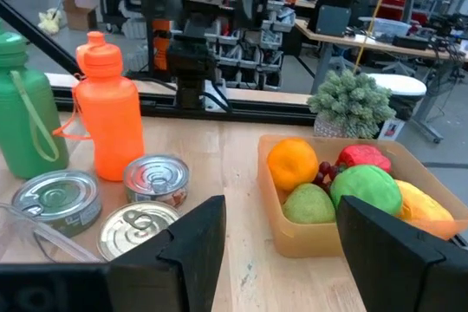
Question: If the bottle located at (14,95) had been mistakenly moved to exactly where the green pear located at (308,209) is, which way would it need to go back in the image, right or left?
Answer: Left

Question: Which object has less sideways clearance from the picture's right border, the green pear or the bottle located at (14,95)?
Answer: The green pear

